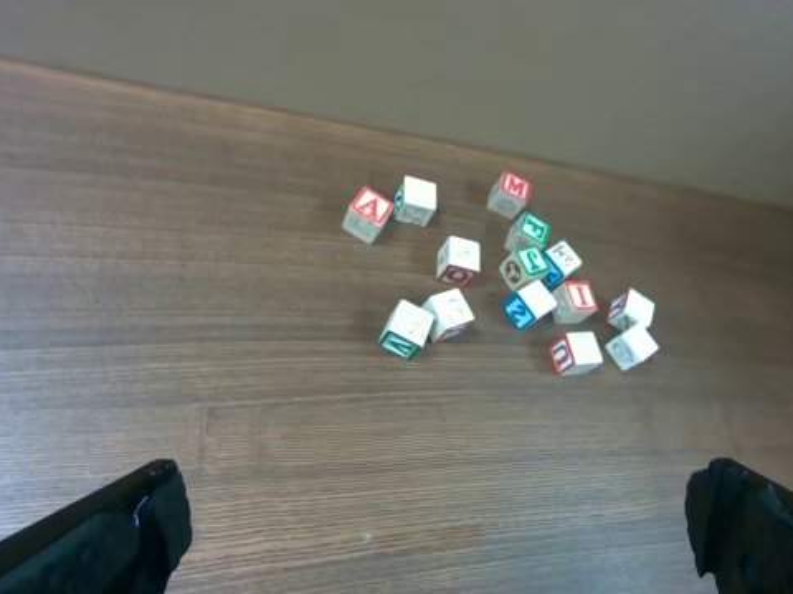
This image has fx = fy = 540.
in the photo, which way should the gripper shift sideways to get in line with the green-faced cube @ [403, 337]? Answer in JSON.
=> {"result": "left"}
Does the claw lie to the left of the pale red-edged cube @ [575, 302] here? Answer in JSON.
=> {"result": true}
